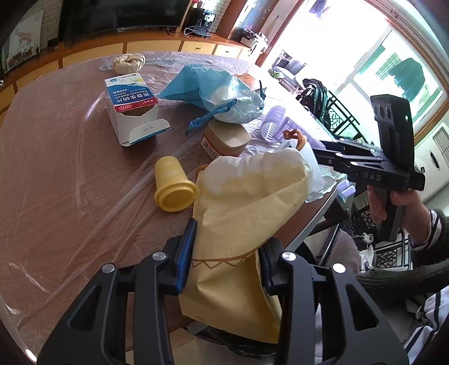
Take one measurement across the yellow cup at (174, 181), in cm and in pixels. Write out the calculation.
Real span ~ 4.9 cm
Opposite edges: (174, 212), (175, 158)
Apparent span = sqrt((175 - 174)**2 + (212 - 158)**2) = 54 px
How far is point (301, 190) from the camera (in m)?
0.085
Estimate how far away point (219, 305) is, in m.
0.072
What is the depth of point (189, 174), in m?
0.177
